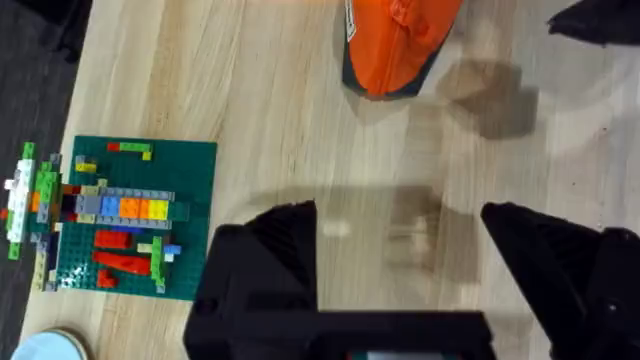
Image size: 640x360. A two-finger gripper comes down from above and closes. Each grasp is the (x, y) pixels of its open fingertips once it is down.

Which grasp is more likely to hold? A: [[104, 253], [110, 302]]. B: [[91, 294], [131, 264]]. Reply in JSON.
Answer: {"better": "A", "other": "blocked"}

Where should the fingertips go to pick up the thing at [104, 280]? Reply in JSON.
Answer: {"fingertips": [[92, 273], [130, 282]]}

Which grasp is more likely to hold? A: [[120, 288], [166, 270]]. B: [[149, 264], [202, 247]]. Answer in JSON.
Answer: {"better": "B", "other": "finger_hits_object"}

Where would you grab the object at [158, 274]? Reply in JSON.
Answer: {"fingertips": [[144, 264], [201, 241]]}

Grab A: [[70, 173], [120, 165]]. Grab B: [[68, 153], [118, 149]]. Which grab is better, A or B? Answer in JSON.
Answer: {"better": "A", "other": "slips"}

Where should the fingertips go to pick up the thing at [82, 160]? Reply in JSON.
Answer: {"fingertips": [[92, 188], [99, 143]]}

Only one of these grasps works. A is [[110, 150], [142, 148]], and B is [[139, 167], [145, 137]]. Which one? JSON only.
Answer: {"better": "B", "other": "finger_hits_object"}

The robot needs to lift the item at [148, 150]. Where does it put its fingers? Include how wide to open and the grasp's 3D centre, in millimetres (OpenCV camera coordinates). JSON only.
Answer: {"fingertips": [[130, 164], [138, 134]], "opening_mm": 32, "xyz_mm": [-193, -36, 384]}

